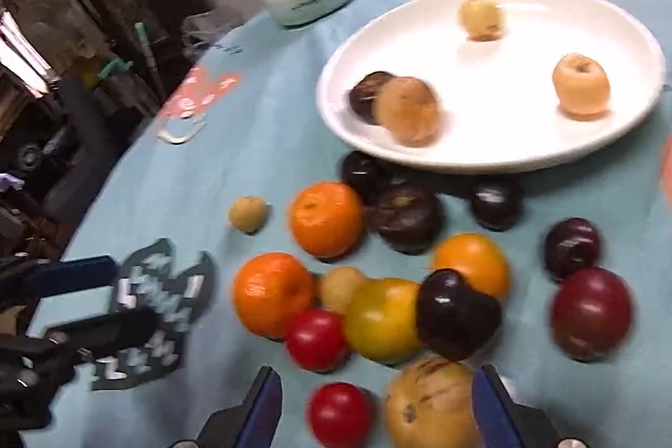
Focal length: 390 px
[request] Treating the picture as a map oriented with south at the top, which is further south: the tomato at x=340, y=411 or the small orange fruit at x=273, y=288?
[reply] The small orange fruit.
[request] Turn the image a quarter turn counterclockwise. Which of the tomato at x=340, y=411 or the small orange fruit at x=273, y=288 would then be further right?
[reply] The tomato.
